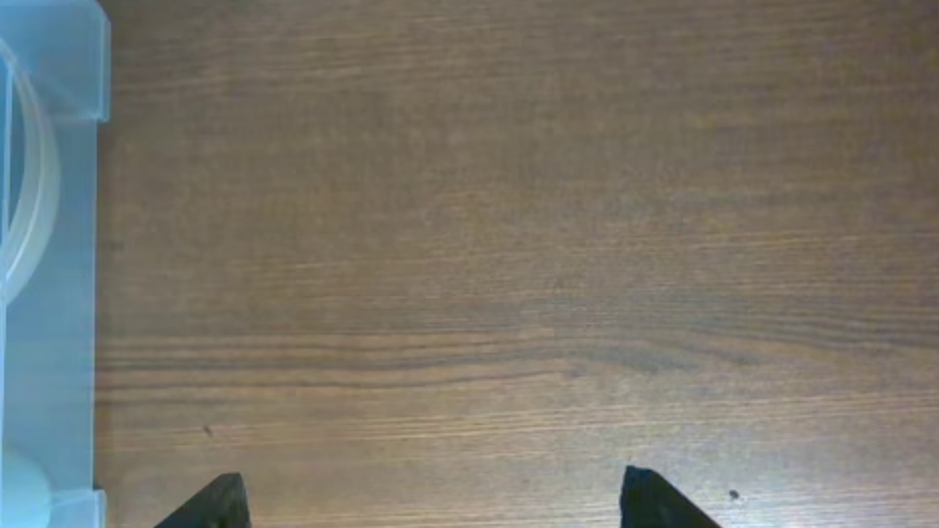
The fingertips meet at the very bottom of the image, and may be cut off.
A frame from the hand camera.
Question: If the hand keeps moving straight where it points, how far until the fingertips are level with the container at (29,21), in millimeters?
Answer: 239 mm.

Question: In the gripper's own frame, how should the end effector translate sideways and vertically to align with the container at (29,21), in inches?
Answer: 7.0 in left, 2.0 in up.

